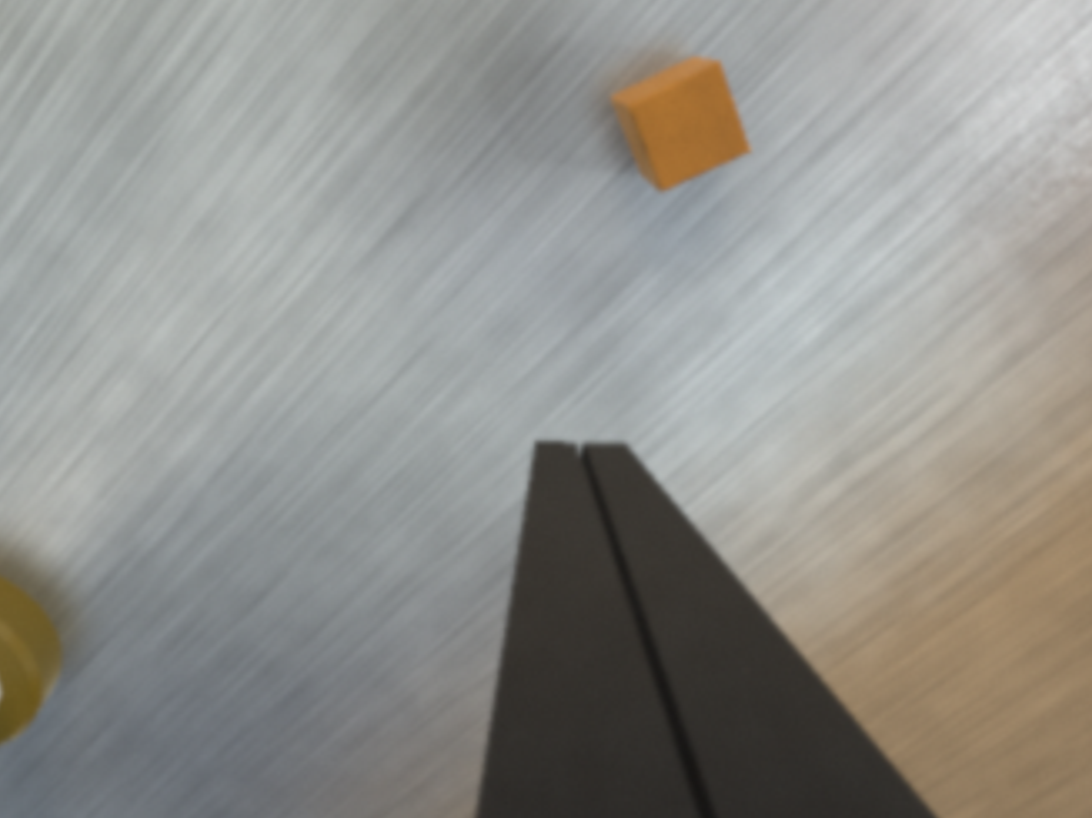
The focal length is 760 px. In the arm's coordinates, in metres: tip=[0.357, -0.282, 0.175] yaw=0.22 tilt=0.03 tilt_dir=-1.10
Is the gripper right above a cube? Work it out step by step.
Cube: pixel (682, 121)
Going straight down, the gripper lands at: (507, 204)
Offset right in the image ≈ 0.049 m
Offset up in the image ≈ 0.032 m
Image right, in the arm's axes = (cos(yaw), sin(yaw)) = (cos(0.22), sin(0.22)) = (0.976, 0.218)
Image up, in the arm's axes = (-sin(yaw), cos(yaw)) = (-0.218, 0.976)
Move = offset right * image right + offset up * image up = 0.049 * (0.976, 0.218) + 0.032 * (-0.218, 0.976) = (0.041, 0.042) m
New position = tip + move = (0.357, -0.282) + (0.041, 0.042) = (0.398, -0.240) m
Distance to move = sqrt(0.041^2 + 0.042^2) = 0.059 m
Lined up (within 0.02 m)? 0.059 >= 0.02, so no
